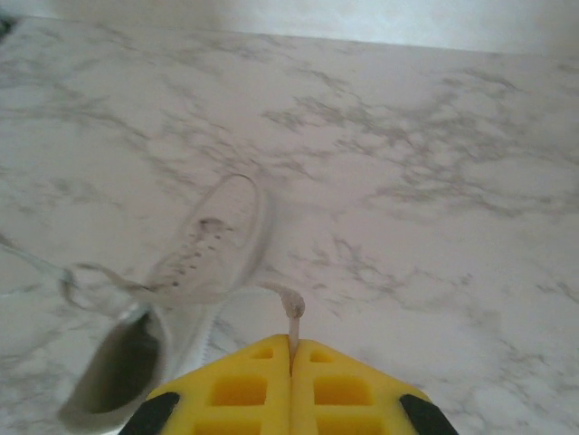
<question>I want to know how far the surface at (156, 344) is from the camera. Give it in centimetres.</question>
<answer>I'd say 30.0 centimetres.</answer>
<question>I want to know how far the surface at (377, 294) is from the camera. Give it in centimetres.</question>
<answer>I'd say 37.2 centimetres.</answer>
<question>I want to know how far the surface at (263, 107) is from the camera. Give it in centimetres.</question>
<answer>I'd say 51.0 centimetres.</answer>
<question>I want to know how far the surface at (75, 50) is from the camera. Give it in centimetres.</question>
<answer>I'd say 62.7 centimetres.</answer>
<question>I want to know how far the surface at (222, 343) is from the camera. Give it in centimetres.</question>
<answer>I'd say 36.8 centimetres.</answer>
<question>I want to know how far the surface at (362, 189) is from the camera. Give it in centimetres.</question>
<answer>I'd say 43.1 centimetres.</answer>
